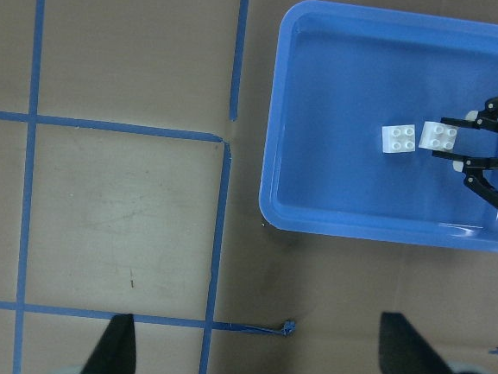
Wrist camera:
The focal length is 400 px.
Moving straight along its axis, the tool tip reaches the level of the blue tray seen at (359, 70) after 0.347 m.
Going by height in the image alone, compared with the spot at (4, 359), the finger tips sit higher.
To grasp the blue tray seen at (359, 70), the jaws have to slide right.
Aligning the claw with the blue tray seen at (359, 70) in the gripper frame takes 0.148 m right and 0.148 m up.
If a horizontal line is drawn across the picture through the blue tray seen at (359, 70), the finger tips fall below it.
